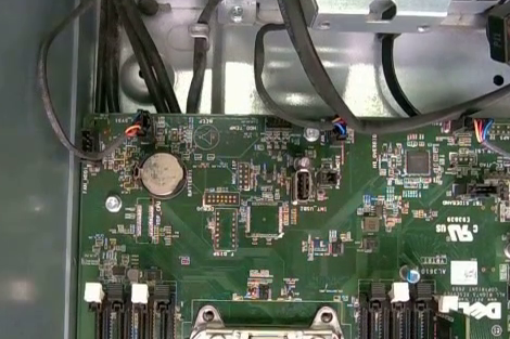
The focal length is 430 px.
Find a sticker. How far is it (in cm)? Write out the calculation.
Location: (463, 270)
Edges: (450, 272), (477, 272)
Size in the image = 477 - 450 = 27 px
True size ≈ 1.3 cm
Depth = focal length × true size / size in the image = 430 × 1.3 / 27 = 20.7 cm
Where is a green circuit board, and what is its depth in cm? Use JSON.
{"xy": [422, 201], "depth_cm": 20.7}
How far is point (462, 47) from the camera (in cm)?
22.5
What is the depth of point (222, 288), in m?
0.204
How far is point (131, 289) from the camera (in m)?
0.186
